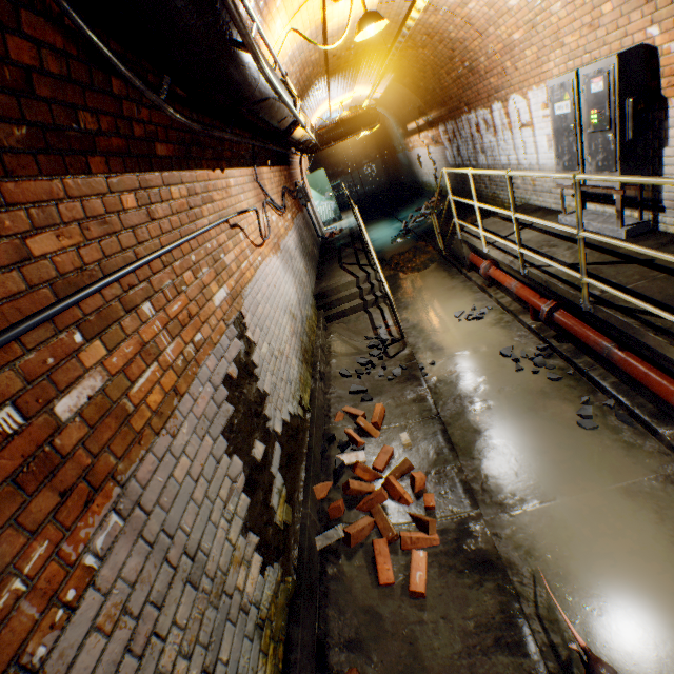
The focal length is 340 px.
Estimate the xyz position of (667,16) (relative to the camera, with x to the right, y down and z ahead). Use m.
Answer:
(2.94, -2.85, 3.00)

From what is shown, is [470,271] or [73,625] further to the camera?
[470,271]

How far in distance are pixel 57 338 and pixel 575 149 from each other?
5.68 meters

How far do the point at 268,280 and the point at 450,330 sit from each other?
3.21 metres

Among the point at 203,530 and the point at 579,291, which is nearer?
the point at 203,530

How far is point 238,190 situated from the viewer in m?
4.08

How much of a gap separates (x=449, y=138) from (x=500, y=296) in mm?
6048

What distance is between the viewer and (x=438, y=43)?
634 cm

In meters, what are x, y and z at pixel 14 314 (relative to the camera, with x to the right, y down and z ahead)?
(-1.12, -0.08, 1.17)

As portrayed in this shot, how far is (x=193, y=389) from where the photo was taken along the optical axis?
2092 mm

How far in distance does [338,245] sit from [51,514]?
31.8ft

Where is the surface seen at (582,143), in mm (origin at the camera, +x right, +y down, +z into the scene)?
(3101, -2437, 4250)

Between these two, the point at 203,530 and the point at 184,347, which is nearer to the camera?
the point at 203,530

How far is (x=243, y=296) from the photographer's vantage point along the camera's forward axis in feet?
11.1

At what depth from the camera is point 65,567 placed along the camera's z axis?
112 centimetres

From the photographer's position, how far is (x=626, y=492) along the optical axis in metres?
2.73

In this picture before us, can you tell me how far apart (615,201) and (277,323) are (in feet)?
14.2

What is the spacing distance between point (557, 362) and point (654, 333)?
1.53 metres

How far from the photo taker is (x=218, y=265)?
300 centimetres

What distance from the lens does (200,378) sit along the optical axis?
2203 mm

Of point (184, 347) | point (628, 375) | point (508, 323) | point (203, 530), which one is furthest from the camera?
point (508, 323)

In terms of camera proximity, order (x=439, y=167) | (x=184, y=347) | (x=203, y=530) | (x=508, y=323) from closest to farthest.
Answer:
(x=203, y=530) < (x=184, y=347) < (x=508, y=323) < (x=439, y=167)

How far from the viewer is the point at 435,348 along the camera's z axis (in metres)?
5.46
